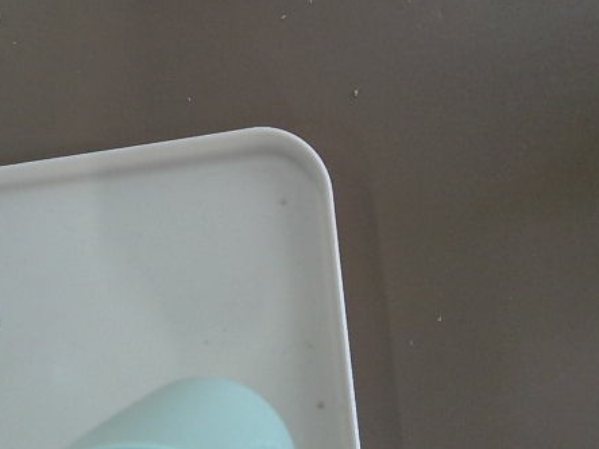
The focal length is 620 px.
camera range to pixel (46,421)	32.0 centimetres.
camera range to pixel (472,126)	28.4 centimetres.
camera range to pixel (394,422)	28.7 centimetres.
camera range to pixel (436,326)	28.4 centimetres.
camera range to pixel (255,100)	30.5 centimetres.
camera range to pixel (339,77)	29.7 centimetres.
